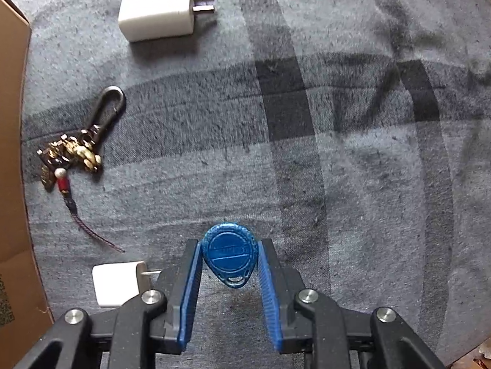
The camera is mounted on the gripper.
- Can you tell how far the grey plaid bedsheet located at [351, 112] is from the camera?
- ~150 mm
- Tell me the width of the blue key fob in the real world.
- ~29 mm
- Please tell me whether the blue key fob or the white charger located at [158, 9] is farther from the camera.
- the white charger
